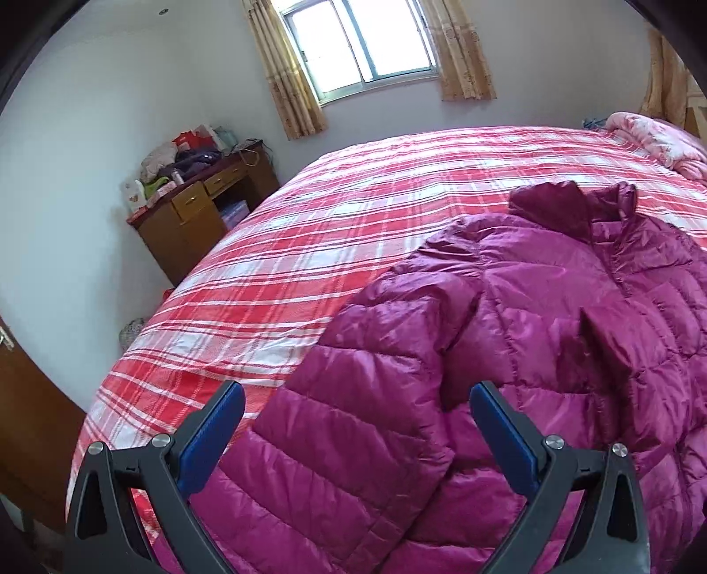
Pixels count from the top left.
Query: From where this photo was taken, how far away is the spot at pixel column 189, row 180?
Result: It's 51.3 inches away.
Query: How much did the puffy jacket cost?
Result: The photo doesn't show any price, so I can't tell what it cost.
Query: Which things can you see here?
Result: I can see a purple quilted jacket, a bed with a red and white plaid cover, a cluttered wooden desk, a window with patterned curtains, some pinkish bedding, part of a brown door and two dark grippers with blue pads.
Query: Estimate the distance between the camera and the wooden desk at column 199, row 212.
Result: Its depth is about 55.1 inches.
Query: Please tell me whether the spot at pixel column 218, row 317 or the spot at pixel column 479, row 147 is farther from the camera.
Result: The farther one is the spot at pixel column 479, row 147.
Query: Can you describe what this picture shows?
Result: Two robot grippers with blue pads are held over a purple quilted jacket spread on a plaid-covered bed, in a bedroom with a curtained window and a cluttered wooden desk against the wall.
